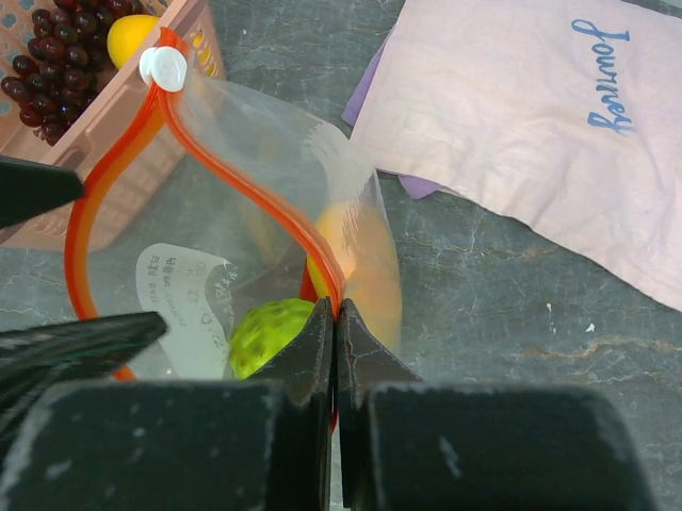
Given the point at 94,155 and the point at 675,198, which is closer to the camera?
the point at 94,155

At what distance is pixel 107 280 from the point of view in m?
0.398

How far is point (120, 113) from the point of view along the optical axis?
26.4 cm

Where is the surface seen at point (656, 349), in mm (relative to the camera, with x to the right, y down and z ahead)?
(321, 94, 417)

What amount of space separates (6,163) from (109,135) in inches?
4.63

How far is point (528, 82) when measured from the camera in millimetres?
423

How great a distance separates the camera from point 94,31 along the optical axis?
0.380 meters

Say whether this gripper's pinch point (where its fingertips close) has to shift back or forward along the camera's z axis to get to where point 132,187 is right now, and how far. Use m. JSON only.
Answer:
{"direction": "forward", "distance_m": 0.215}

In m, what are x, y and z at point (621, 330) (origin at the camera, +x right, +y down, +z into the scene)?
(0.285, 0.075, 0.418)

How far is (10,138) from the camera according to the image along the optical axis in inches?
16.06

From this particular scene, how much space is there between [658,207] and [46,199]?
20.22 inches

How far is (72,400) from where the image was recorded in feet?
0.110

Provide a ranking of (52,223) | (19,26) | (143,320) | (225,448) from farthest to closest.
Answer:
1. (19,26)
2. (52,223)
3. (143,320)
4. (225,448)

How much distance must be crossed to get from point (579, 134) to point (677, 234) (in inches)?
5.62

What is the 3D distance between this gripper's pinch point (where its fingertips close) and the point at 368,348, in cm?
5.3

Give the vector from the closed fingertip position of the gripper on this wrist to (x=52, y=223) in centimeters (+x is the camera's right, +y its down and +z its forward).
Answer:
(-20.7, -4.1, 14.9)

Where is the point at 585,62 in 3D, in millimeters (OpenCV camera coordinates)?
(251, -200, 422)

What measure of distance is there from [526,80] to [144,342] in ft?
1.428

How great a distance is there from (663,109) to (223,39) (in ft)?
1.518

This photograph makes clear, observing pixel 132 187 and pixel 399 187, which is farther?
pixel 399 187

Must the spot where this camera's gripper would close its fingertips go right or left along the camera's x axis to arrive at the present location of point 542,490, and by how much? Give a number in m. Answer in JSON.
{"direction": "right", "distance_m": 0.016}

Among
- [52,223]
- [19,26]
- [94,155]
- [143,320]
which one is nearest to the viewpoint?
[143,320]

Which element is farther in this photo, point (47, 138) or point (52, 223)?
point (47, 138)

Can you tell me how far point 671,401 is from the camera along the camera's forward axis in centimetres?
41.2

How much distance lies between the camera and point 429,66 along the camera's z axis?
0.431 metres

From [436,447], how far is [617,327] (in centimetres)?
47.8

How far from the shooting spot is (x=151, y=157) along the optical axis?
362 mm
